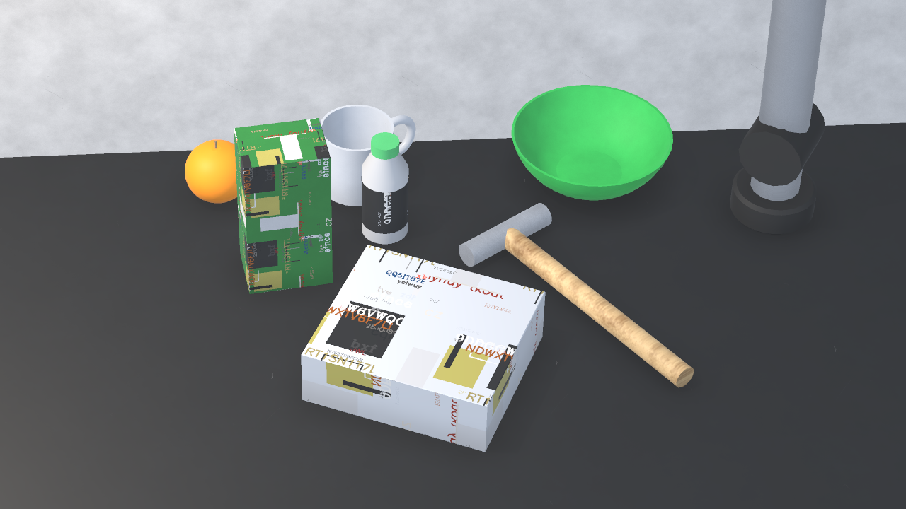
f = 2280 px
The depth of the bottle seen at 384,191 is 2.42 metres.
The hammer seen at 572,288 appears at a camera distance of 2.39 metres.
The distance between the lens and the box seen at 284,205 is 2.34 metres.
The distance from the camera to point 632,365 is 2.34 metres.
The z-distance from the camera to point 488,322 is 2.29 metres.
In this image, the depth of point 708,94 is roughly 3.04 metres.
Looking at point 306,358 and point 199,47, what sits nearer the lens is point 306,358.
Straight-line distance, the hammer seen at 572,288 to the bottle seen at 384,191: 0.22 metres.
